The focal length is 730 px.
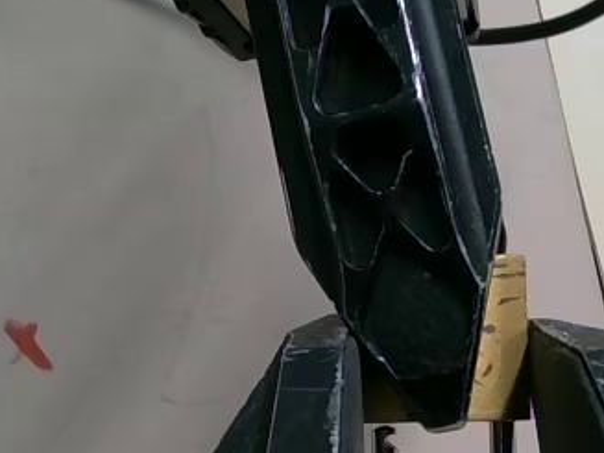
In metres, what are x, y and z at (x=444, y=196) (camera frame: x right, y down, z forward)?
(0.017, -0.004, 0.089)

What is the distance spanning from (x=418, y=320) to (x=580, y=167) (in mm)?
274

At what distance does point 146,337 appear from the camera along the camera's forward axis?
0.688 ft

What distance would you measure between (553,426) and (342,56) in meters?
0.054

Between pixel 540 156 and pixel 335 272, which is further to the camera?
pixel 540 156

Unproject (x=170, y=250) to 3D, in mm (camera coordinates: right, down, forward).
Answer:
(-39, 8, 226)

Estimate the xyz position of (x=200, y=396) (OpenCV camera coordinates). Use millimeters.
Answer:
(-28, 48, 207)

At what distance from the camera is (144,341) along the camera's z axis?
0.686 feet

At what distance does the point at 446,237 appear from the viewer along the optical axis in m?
0.088

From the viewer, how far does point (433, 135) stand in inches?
3.53

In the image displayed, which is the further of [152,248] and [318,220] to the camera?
[152,248]

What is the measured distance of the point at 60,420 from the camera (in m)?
0.189

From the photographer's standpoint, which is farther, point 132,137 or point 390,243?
point 132,137

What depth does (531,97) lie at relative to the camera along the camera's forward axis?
0.345 meters

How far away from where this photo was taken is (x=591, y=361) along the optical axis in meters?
0.080

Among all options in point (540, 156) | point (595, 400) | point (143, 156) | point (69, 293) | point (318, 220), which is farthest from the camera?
point (540, 156)

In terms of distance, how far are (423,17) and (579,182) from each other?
262 millimetres

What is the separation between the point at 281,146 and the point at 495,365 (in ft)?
0.136

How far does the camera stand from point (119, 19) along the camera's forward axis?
262 mm

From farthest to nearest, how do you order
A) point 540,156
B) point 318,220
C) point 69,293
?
1. point 540,156
2. point 69,293
3. point 318,220

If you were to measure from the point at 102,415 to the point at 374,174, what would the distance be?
0.430 feet

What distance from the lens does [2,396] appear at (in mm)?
187

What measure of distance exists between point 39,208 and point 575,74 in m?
0.271
